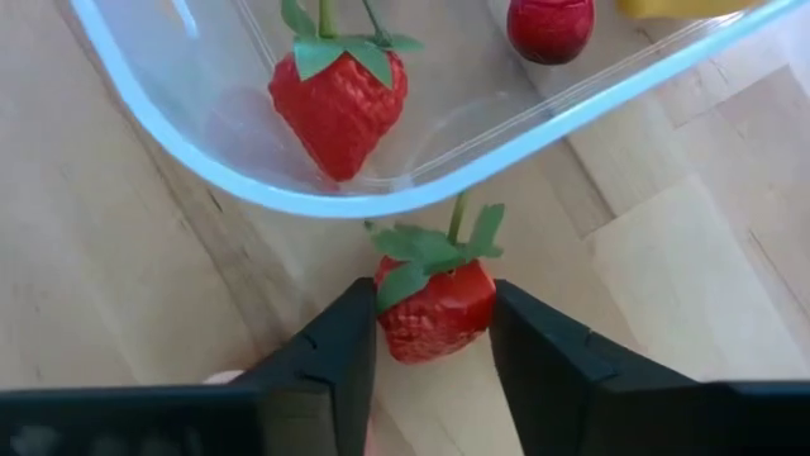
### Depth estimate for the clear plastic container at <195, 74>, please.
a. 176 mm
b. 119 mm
b

